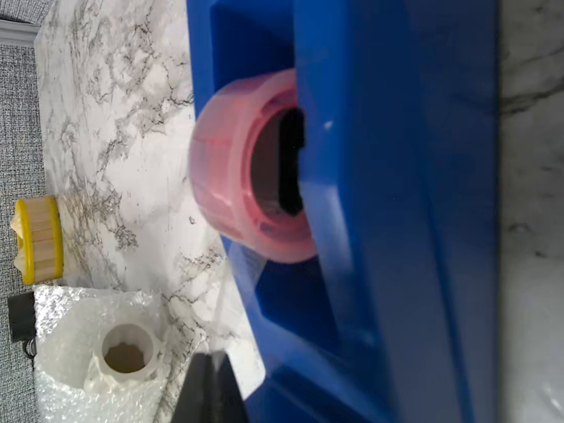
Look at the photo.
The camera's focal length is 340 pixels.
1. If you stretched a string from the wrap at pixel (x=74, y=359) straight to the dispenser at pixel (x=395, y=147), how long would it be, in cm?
27.2 centimetres
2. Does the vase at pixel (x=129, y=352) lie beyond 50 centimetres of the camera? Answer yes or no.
no
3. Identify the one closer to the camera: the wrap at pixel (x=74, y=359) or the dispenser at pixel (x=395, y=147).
the dispenser
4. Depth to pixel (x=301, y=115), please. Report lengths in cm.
7.4 centimetres
